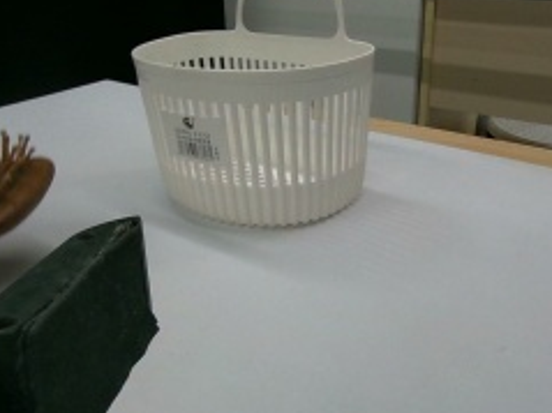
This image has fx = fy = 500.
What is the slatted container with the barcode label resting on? A white table
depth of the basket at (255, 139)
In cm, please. The basket at (255, 139) sits about 28.6cm away.
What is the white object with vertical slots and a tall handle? A basket
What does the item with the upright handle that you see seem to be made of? Plastic
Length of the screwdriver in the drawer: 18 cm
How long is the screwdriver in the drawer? 18 cm
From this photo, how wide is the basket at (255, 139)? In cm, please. Probably around 15.8cm.
